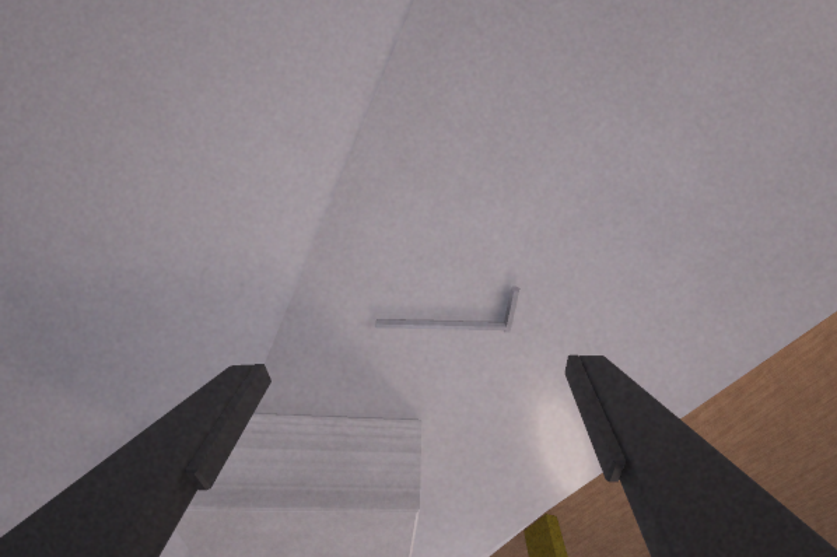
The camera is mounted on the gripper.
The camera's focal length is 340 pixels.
gripper nearer the spot at pixel <270, 123> vs the hex key - the hex key
the spot at pixel <734, 378> camera depth - 17.8 centimetres
tool-frame move to the spot at pixel <293, 378> - 6.6 centimetres left; 6.4 centimetres down; 5.6 centimetres forward
Camera frame vertical offset sign from the tool axis for the spot at pixel <734, 378> - down
